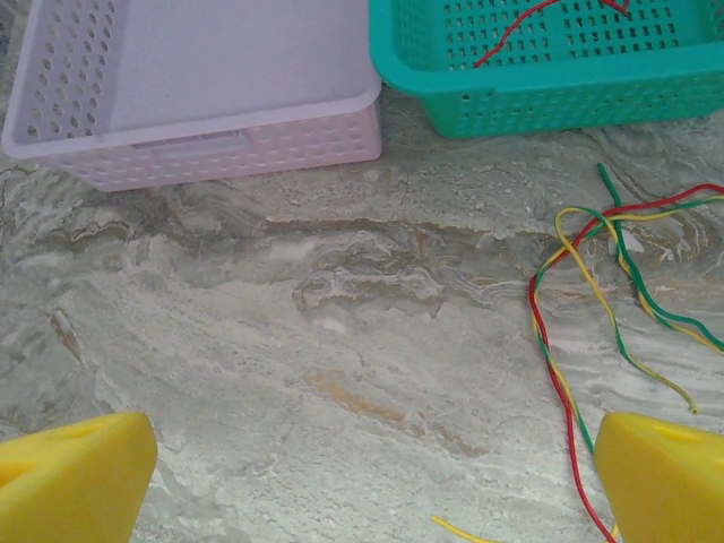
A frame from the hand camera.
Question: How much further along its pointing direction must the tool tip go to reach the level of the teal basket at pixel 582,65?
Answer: 0.170 m.

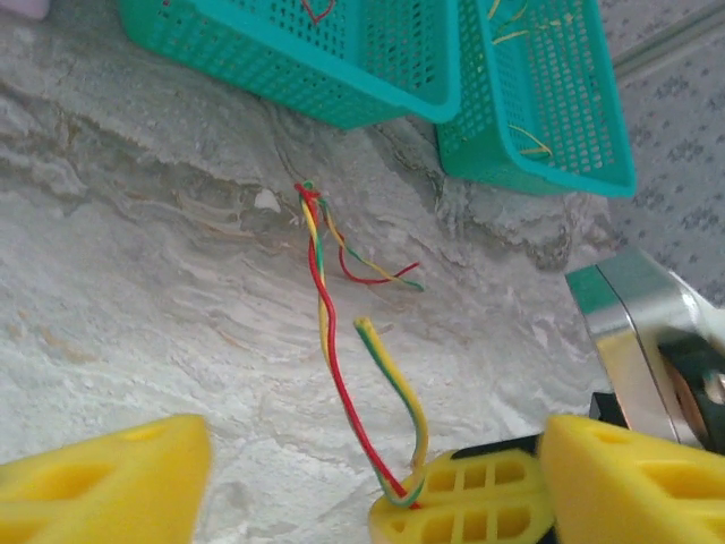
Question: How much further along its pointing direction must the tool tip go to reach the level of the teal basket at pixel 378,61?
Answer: 0.390 m.

